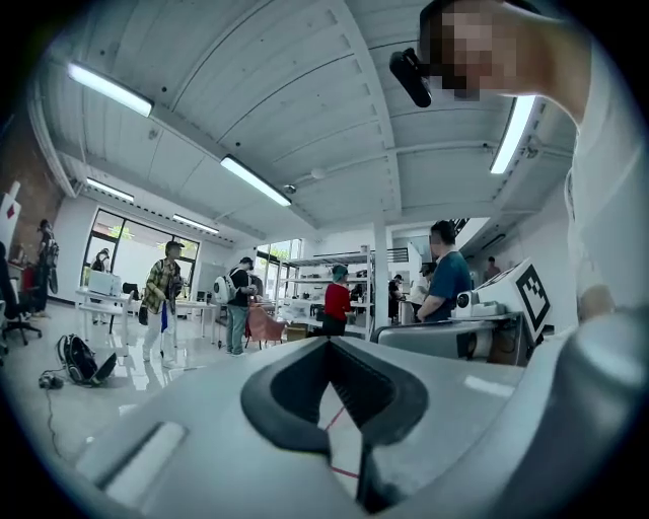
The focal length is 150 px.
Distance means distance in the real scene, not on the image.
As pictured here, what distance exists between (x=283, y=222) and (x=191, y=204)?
2.266 meters

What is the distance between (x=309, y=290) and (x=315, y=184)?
233.0 cm

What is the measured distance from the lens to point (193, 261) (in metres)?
4.272

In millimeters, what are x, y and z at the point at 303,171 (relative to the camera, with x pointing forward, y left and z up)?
(2104, 338, 1331)

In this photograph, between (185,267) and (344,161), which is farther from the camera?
(185,267)

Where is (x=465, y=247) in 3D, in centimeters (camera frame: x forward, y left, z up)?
(388.5, -447.2, 38.9)

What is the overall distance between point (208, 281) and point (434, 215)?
6349 millimetres

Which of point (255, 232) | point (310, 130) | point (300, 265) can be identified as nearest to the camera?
point (310, 130)

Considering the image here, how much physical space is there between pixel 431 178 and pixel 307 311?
351.8 centimetres

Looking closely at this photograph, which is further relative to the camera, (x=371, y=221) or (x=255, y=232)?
(x=255, y=232)

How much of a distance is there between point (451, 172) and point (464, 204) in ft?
3.627

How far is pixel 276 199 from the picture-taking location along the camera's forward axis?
2211 mm

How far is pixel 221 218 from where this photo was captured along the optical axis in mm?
3392

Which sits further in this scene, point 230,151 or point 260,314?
point 260,314

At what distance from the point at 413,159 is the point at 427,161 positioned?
0.215m

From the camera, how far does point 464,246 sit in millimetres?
3825

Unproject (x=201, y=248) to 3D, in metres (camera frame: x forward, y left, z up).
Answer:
(4.384, 4.276, 0.382)

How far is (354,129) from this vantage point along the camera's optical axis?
54.48 inches

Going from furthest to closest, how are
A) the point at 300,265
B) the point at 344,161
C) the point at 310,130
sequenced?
the point at 300,265 → the point at 344,161 → the point at 310,130

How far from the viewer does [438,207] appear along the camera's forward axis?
258.2cm

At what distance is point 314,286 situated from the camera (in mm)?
3437

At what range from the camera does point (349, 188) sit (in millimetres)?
2431

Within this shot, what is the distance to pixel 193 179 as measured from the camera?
81.15 inches
